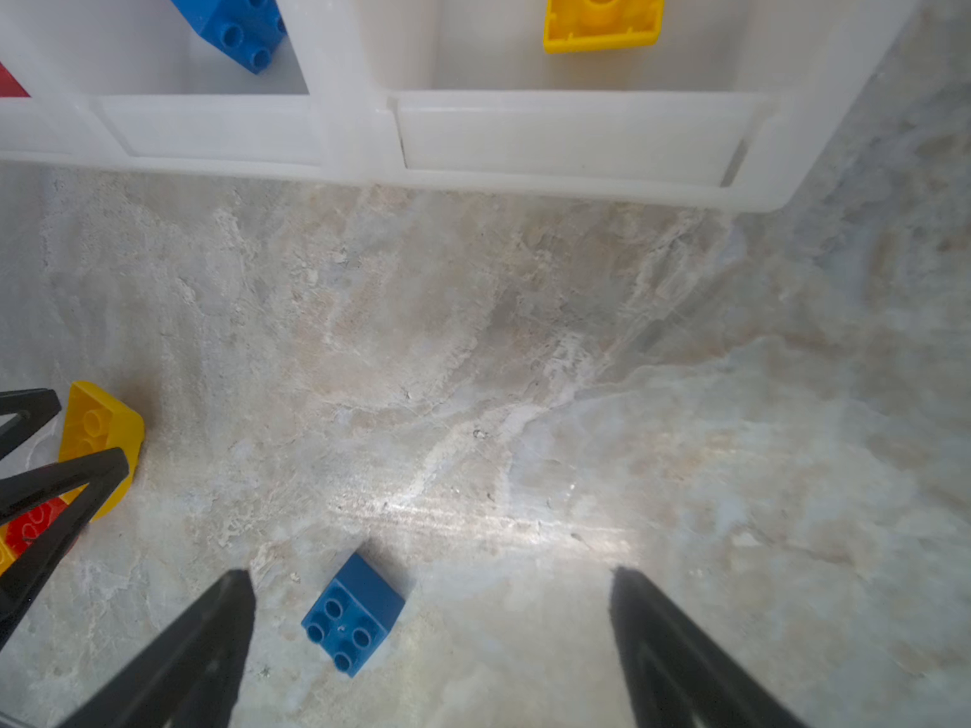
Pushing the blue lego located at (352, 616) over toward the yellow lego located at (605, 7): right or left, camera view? right
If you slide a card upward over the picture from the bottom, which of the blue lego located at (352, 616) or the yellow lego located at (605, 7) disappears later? the yellow lego
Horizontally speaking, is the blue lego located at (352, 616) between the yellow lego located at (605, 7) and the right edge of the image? no
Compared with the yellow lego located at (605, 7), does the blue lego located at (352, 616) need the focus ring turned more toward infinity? yes
